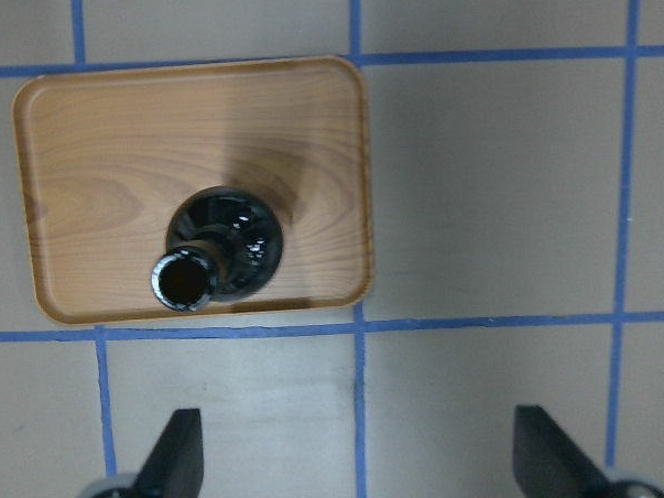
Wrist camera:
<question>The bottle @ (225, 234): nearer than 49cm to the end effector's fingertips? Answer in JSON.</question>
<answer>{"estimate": true}</answer>
